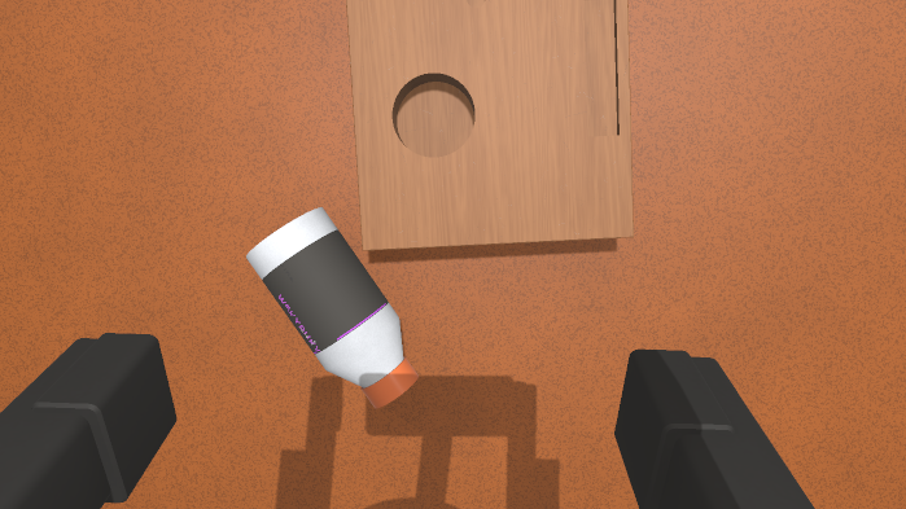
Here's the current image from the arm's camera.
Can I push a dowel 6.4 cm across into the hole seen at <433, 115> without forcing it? nope
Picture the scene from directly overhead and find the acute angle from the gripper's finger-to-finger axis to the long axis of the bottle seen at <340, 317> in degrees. 54
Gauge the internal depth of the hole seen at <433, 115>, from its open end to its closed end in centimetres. 2.1
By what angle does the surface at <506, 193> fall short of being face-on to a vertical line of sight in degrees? 0
